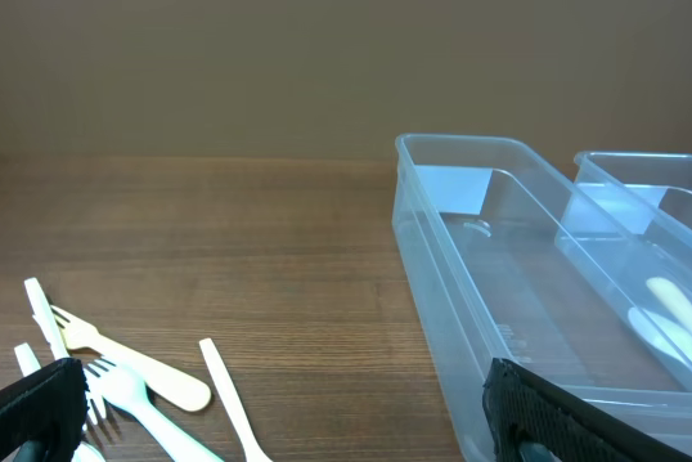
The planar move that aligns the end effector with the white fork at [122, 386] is 0.105 meters to the left and 0.134 meters down.
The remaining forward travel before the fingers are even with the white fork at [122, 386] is 0.124 meters.
